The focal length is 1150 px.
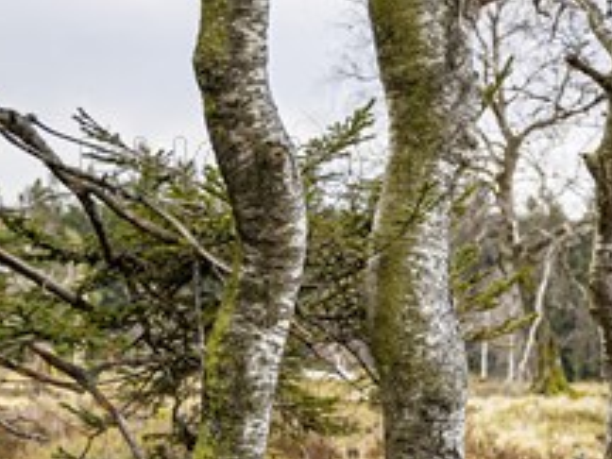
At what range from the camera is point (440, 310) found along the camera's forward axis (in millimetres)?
3902

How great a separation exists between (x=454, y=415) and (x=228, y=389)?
0.84 m

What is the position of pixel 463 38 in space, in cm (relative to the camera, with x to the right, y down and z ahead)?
(55, -67, 403)

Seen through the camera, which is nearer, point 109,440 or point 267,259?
point 267,259

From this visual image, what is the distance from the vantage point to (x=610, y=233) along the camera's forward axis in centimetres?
1009

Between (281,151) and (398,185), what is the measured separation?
680 millimetres

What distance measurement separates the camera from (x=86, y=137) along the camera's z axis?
4.10m

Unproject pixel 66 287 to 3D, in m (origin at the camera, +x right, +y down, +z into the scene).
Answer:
(-1.01, 0.25, 4.92)

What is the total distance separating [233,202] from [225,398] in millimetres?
600

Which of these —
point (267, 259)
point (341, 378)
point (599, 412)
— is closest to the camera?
point (267, 259)

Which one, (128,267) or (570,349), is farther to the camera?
(570,349)

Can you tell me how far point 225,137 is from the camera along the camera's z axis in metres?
3.40

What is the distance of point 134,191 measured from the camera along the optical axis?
4.39 m

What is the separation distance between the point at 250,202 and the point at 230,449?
76cm

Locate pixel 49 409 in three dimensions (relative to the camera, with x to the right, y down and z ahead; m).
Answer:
(-3.74, 2.64, 16.95)

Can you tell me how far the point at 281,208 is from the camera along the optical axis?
346 centimetres

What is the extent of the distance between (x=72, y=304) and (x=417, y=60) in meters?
1.78

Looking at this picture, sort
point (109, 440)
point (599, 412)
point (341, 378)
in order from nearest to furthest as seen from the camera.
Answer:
point (341, 378), point (109, 440), point (599, 412)

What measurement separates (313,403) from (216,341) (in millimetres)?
1259

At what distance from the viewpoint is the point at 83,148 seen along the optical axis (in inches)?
158

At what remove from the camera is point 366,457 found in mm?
13254

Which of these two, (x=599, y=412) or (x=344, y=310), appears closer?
(x=344, y=310)

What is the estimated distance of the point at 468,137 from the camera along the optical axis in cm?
406
